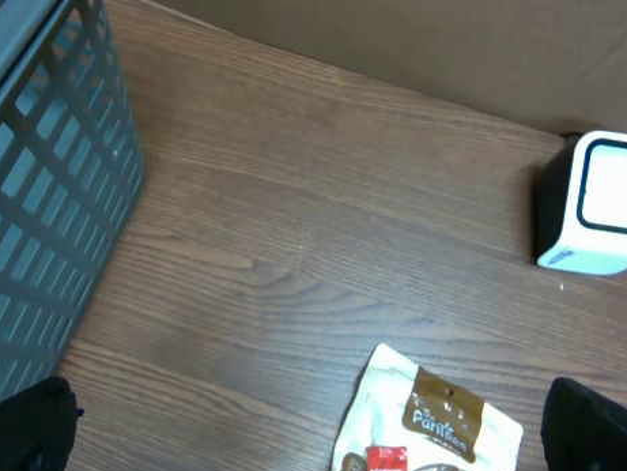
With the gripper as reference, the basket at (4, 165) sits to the left.
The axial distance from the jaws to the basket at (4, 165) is 13.7cm.
